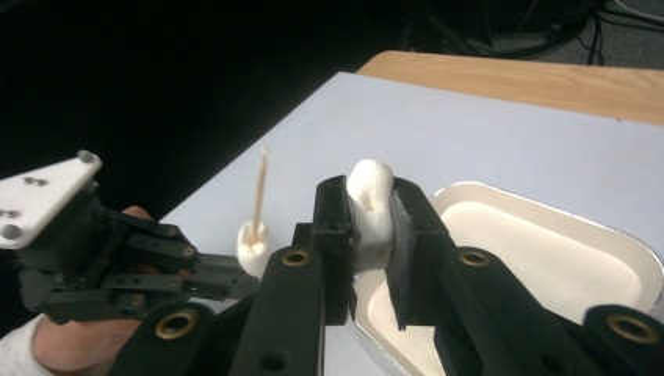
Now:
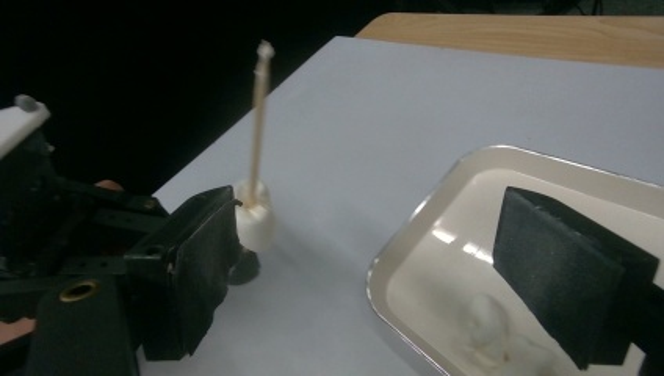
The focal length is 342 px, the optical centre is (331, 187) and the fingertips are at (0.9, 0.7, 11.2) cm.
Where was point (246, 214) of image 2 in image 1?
[249, 249]
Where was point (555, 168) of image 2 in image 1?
[512, 202]
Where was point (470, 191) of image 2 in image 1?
[444, 221]
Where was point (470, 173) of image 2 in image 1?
[444, 205]
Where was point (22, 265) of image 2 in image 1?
[75, 280]
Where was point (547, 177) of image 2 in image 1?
[506, 210]
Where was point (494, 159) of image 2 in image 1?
[464, 193]
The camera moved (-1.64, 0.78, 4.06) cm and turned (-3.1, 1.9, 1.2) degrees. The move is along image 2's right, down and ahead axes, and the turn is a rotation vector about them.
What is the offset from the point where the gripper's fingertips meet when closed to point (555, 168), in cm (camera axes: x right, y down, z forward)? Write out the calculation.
In image 1: (512, 202)
Lens distortion: small
Without the rotation = (512, 202) rotated by (3.1, -1.9, -1.2) degrees = (498, 180)
Disparity in x = 498 - 555 = -57 px
Pixels from centre = 498 - 331 = 167 px
Depth = (focal length * move right - pixels from centre * move ahead) / disparity = (342 * (-1.64) - 167 * 4.06) / (-57) = (-560.88 - 678.02) / (-57) = -1238.9 / (-57) = 21.7 cm
Right of the camera = (x - centre x) * depth / focal length = (555 - 331) * 21.7 / 342 = 14.2 cm
Down from the camera = (y - centre y) * depth / focal length = (168 - 187) * 21.7 / 342 = -1.2 cm
From the fingertips = (right, down, depth) - fingertips = (14.2, -1.2, 21.7) - (0.9, 0.7, 11.2) = (13.3, -1.9, 10.5) cm
Is that point where the fingertips would close? no
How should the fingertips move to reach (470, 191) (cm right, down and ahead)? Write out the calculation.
In image 1: (444, 221)
Lens distortion: small
Without the rotation = (444, 221) rotated by (3.1, -1.9, -1.2) degrees = (432, 200)
Disparity in x = 432 - 470 = -38 px
Pixels from centre = 432 - 331 = 101 px
Depth = (focal length * move right - pixels from centre * move ahead) / disparity = (342 * (-1.64) - 101 * 4.06) / (-38) = (-560.88 - 410.06) / (-38) = -970.94 / (-38) = 25.6 cm
Right of the camera = (x - centre x) * depth / focal length = (470 - 331) * 25.6 / 342 = 10.4 cm
Down from the camera = (y - centre y) * depth / focal length = (191 - 187) * 25.6 / 342 = 0.3 cm
From the fingertips = (right, down, depth) - fingertips = (10.4, 0.3, 25.6) - (0.9, 0.7, 11.2) = (9.5, -0.4, 14.4) cm
Is that point where the fingertips would close? no
